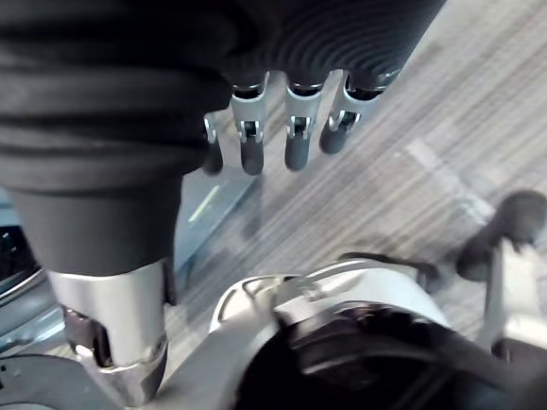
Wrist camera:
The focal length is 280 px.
The estimated depth of the surface at (418, 175) from the camera is 532 millimetres.
The surface at (534, 177) lies at a distance from the surface at (267, 185) of about 447 millimetres.
Checking the surface at (268, 44) against the surface at (355, 145), the one with less depth is the surface at (268, 44).
The distance from the surface at (79, 325) to the surface at (127, 130) is 63 millimetres.
